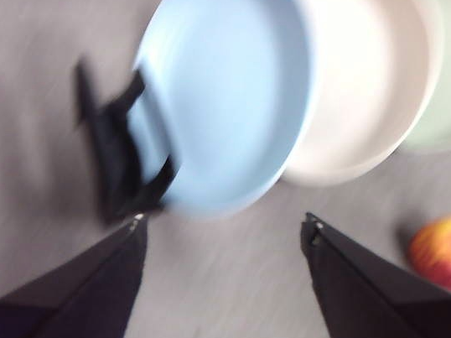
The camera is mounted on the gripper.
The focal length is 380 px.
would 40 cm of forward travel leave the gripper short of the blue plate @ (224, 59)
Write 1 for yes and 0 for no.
0
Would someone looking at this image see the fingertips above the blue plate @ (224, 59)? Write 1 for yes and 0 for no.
0
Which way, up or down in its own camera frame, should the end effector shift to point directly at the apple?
down
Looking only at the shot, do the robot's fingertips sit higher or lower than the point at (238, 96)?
lower
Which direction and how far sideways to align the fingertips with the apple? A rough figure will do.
right by 21 cm
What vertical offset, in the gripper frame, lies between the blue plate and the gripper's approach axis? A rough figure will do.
up by 3 cm
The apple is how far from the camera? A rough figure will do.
36 cm
